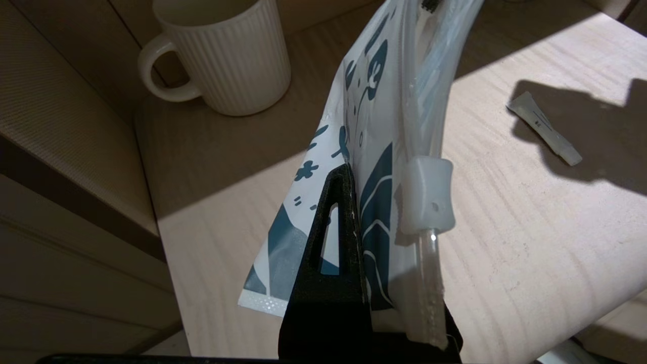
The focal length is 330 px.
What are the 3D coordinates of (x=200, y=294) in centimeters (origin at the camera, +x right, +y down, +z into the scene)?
(-8.9, 7.8, 23.7)

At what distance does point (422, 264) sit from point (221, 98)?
0.262 meters

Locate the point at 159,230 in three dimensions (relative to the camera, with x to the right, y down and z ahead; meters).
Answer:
(-0.134, 0.035, 0.266)

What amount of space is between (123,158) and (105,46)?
0.326ft

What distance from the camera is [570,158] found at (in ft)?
0.813

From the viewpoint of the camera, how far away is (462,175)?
257 millimetres

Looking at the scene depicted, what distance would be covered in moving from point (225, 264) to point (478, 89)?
263 millimetres

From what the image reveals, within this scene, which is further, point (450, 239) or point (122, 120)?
point (122, 120)

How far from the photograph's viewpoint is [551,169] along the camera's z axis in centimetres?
25.1

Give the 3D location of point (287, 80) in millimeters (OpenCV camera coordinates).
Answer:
(-35, -101, 312)

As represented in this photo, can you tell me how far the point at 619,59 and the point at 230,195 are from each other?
1.197 ft

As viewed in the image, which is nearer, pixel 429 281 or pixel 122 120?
pixel 429 281

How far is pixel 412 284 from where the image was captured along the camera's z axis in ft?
0.223

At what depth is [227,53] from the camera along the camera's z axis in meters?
0.248

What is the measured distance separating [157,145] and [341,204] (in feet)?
0.869

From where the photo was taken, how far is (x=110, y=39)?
27.8 centimetres

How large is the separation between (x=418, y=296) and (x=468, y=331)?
17.5cm

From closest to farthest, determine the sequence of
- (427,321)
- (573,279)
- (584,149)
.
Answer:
(427,321) → (573,279) → (584,149)

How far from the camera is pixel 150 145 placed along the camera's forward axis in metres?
0.308

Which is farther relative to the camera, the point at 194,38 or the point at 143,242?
the point at 143,242

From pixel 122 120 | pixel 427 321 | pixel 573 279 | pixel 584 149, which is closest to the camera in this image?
pixel 427 321

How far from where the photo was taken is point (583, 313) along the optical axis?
0.693 ft

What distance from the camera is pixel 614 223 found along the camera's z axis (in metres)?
0.227
